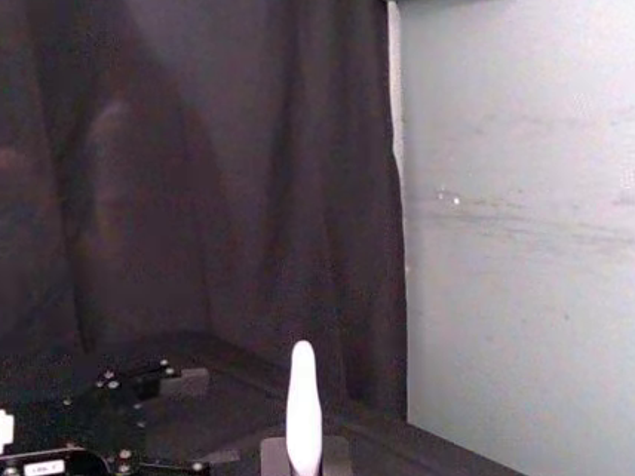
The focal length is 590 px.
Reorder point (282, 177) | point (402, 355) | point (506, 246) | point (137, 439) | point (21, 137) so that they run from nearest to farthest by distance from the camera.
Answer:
point (137, 439), point (21, 137), point (506, 246), point (282, 177), point (402, 355)

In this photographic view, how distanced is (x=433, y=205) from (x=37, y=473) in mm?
689

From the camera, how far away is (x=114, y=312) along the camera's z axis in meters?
0.826

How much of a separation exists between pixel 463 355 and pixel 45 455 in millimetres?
690

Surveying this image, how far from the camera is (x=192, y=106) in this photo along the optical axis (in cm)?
81.8

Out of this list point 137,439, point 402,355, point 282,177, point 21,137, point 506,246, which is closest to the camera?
point 137,439

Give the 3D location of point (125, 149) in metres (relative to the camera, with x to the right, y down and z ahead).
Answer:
(-0.266, -0.123, 0.787)

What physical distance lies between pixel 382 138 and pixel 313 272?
230 millimetres

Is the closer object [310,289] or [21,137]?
[21,137]

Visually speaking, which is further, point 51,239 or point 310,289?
point 310,289

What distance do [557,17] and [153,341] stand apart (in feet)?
2.235

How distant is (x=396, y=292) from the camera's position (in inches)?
36.10

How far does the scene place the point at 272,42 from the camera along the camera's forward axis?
0.840m

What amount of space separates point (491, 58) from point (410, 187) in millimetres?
224

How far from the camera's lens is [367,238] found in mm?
912

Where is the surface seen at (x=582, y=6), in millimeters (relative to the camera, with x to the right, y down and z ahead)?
(305, -268, 703)

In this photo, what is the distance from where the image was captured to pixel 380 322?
928 mm

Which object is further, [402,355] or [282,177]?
[402,355]

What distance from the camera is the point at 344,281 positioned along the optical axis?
3.052 ft

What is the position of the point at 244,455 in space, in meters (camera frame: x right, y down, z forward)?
(-0.068, 0.201, 0.533)

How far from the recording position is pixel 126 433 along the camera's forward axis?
0.346m

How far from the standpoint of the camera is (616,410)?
2.456 ft

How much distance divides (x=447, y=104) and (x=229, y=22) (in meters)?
0.331
